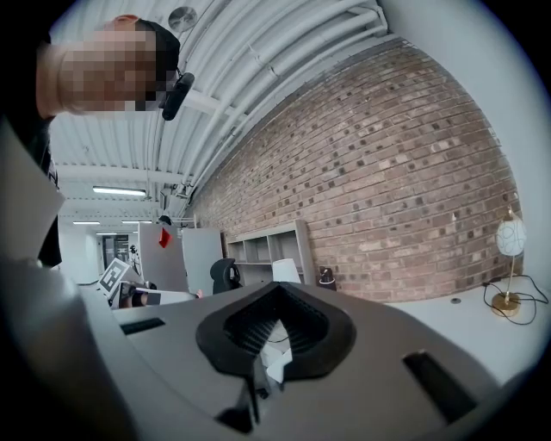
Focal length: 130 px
(1) Order the spot at column 231, row 138 and the spot at column 207, row 130 by distance to the camera: which is closest? Use a full sentence.
Solution: From the camera's viewpoint, the closer of the spot at column 231, row 138 and the spot at column 207, row 130 is the spot at column 207, row 130.
(2) Estimate the distance between the camera and the spot at column 168, row 276. [metres] Use a full sentence.
Solution: The spot at column 168, row 276 lies at roughly 1.04m from the camera.
(3) please estimate depth for the spot at column 173, row 199
[metres] Use a full sentence.
Solution: In camera coordinates, the spot at column 173, row 199 has a depth of 2.82m.
(4) Estimate the camera's range to the spot at column 218, row 209. [metres] Use a full sentence.
Solution: From where the picture was taken, the spot at column 218, row 209 is about 1.90m away.
(5) Distance of the spot at column 247, row 195 from the lens? [metres] Use a full sentence.
Solution: The distance between the lens and the spot at column 247, row 195 is 1.38m.
(6) Measure how far the spot at column 218, row 209 and the spot at column 247, row 195 are from each other. [metres] Use a full sentence.
Solution: As the crow flies, the spot at column 218, row 209 to the spot at column 247, row 195 is 0.80m.
(7) please estimate depth for the spot at column 360, row 121
[metres] Use a full sentence.
Solution: The z-distance from the camera to the spot at column 360, row 121 is 0.63m.
(8) The spot at column 360, row 121 is how far from the spot at column 207, row 130? [metres] Use a full sentence.
Solution: The distance from the spot at column 207, row 130 to the spot at column 360, row 121 is 1.49m.
